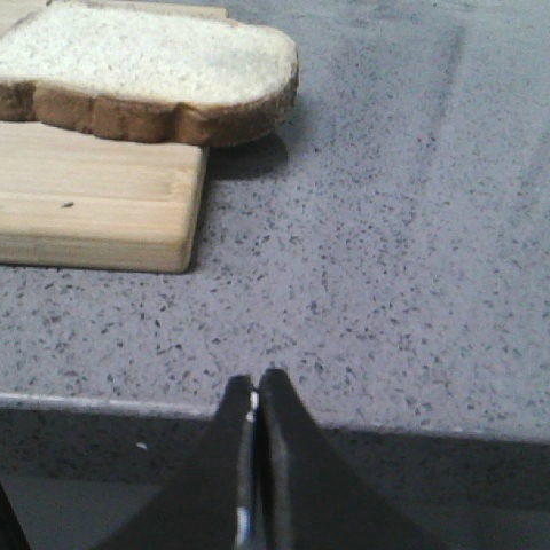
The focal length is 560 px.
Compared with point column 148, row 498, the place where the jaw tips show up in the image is higher.
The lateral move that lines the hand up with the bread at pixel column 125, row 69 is 5.8 centimetres left.
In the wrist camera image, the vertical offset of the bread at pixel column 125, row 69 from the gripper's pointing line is 6.3 centimetres up.
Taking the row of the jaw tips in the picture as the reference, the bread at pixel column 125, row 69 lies above it.
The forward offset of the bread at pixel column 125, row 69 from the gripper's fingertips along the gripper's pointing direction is 15.5 centimetres.
